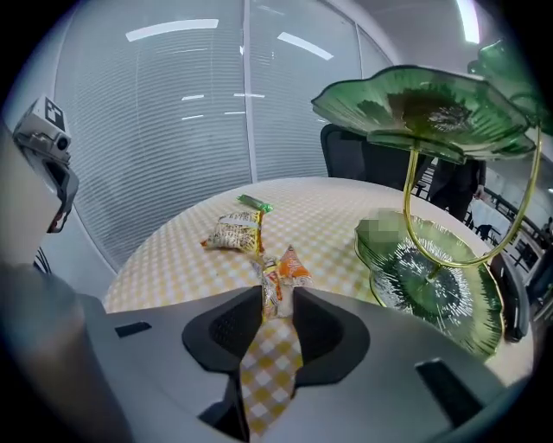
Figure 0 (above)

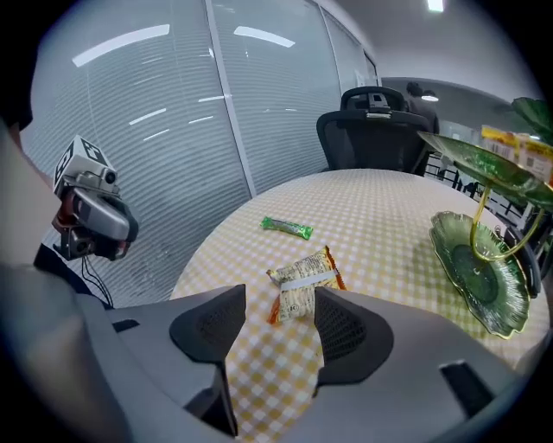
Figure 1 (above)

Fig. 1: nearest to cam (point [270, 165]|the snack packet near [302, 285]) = The snack packet near [302, 285].
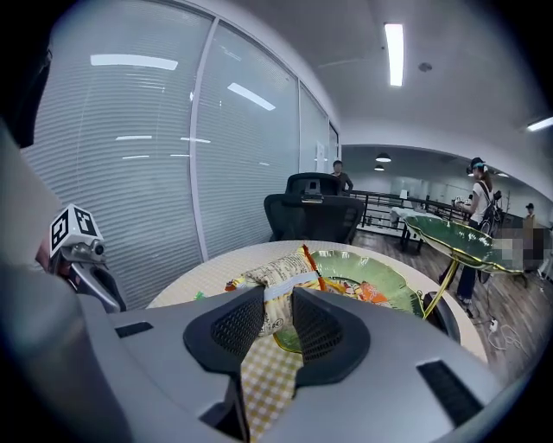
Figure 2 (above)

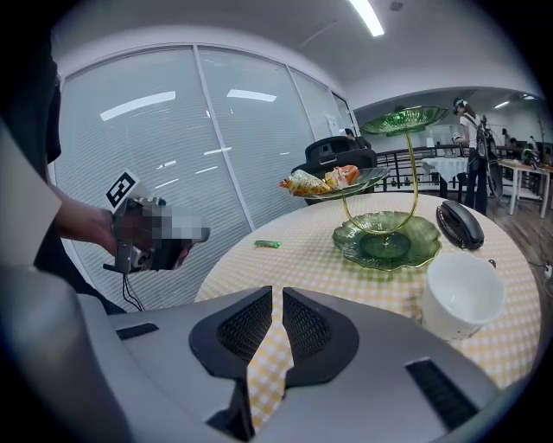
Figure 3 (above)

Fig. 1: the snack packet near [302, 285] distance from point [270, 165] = 0.686 m.
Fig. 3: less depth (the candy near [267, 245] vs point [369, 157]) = The candy near [267, 245].
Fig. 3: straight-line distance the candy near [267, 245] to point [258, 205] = 0.527 m.
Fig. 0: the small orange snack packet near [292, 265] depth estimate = 0.130 m.
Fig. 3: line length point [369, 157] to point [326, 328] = 0.803 m.
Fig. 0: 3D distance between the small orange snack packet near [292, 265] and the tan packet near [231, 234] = 0.109 m.
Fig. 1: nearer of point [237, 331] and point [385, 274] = Point [237, 331].
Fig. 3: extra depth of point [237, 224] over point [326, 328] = 0.810 m.
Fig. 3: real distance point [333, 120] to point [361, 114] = 1.771 m.
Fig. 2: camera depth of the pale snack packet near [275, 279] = 0.111 m.
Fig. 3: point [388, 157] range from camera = 2.598 m.
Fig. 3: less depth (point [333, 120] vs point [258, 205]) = Point [258, 205].
